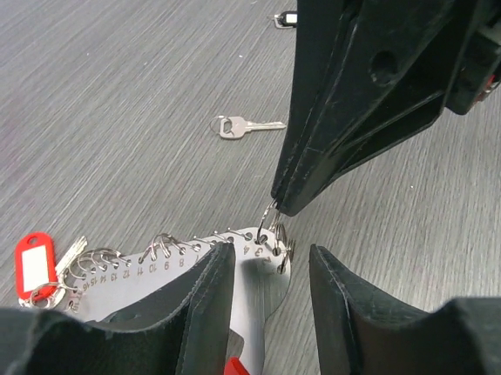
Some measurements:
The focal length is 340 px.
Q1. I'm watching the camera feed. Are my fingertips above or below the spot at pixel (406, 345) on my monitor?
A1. Above.

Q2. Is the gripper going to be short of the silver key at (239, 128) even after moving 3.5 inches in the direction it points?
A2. Yes.

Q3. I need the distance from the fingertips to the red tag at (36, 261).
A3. 6.6 inches.

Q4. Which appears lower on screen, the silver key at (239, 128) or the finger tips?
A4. The finger tips.

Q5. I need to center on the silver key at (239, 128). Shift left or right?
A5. Left.

